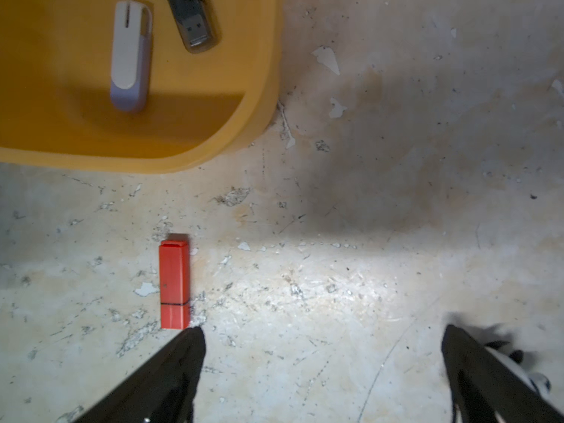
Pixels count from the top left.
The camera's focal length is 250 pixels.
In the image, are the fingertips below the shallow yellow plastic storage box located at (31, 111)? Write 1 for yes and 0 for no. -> 1
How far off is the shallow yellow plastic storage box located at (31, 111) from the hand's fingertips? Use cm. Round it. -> 18
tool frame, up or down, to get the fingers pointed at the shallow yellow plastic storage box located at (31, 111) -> up
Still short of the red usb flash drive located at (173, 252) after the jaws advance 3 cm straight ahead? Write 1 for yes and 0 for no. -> 1
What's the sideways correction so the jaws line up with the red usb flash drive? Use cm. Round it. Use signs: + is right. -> -9
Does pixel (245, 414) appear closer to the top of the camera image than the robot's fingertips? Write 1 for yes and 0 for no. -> 0
